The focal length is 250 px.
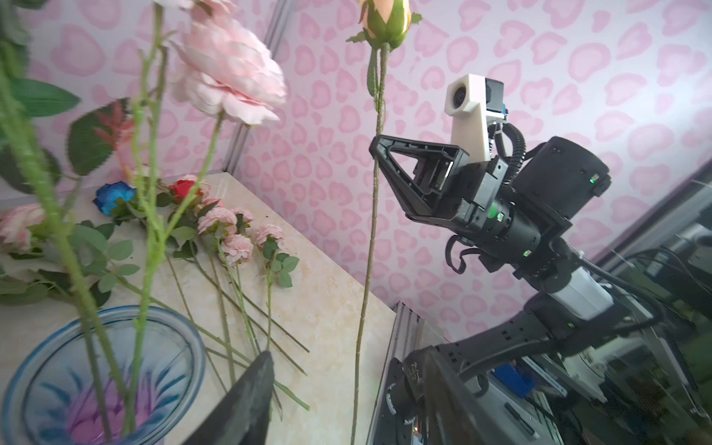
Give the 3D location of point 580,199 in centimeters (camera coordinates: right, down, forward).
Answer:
(22.7, -2.1, 24.1)

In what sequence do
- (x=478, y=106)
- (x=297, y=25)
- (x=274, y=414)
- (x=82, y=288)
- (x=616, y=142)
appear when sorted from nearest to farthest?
(x=82, y=288), (x=478, y=106), (x=274, y=414), (x=616, y=142), (x=297, y=25)

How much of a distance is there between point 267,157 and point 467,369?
77.2 centimetres

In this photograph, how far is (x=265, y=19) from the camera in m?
0.662

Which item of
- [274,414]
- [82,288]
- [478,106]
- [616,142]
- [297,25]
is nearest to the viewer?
[82,288]

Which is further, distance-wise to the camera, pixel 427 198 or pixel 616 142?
pixel 616 142

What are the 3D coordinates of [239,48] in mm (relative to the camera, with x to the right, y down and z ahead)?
(-69, -105, 160)

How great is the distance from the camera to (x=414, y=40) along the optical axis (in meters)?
0.621

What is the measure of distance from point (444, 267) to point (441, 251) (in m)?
0.047

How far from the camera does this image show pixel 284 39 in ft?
2.347

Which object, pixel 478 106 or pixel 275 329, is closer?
pixel 478 106

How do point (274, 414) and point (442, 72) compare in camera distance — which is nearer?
point (274, 414)

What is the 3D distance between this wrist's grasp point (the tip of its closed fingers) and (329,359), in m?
0.483

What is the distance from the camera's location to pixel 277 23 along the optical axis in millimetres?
679

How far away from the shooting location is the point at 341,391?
19.09 inches

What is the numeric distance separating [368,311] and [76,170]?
0.649 m

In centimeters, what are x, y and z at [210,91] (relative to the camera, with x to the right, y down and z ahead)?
(-8.9, -8.0, 16.4)

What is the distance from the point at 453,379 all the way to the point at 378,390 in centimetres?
54.0

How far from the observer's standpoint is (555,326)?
1.371 feet

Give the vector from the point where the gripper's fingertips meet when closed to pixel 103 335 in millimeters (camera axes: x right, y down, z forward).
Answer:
(-178, 27, 89)

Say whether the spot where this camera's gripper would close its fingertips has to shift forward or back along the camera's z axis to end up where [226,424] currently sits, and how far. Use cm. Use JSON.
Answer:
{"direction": "back", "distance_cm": 3.2}

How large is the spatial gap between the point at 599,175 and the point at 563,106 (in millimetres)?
476

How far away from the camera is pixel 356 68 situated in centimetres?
67.9

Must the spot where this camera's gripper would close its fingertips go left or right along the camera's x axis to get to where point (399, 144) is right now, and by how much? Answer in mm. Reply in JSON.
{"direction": "right", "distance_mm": 50}

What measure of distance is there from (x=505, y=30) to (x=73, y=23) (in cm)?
81.3

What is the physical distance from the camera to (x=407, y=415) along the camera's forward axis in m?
0.481

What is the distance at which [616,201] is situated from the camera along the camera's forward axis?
581mm
